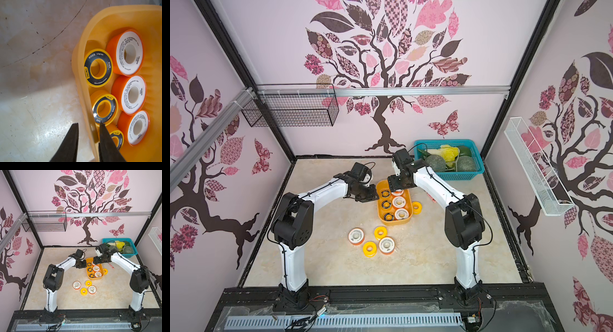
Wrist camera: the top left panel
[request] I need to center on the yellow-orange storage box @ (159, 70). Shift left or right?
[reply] Right.
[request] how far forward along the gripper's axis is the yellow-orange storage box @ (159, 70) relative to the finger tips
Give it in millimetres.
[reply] ~91 mm.
